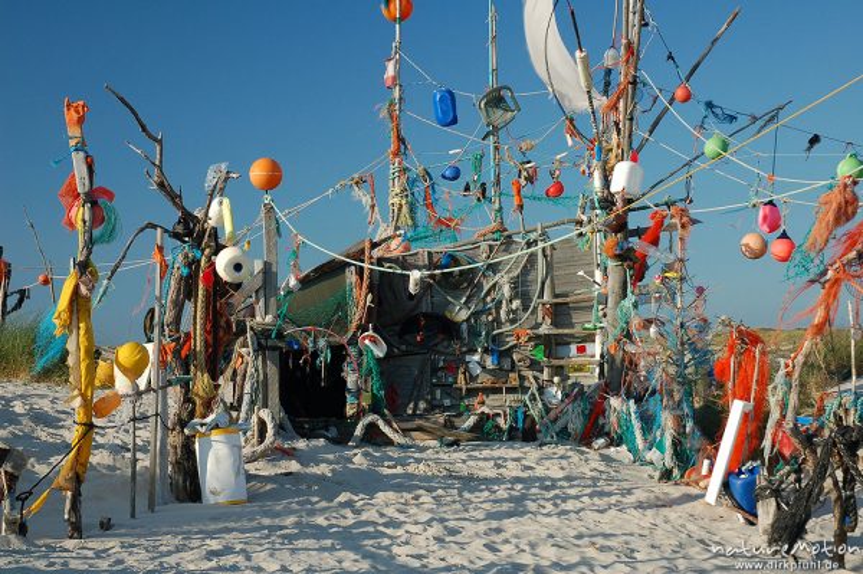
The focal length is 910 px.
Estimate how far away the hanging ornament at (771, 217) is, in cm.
1048.4
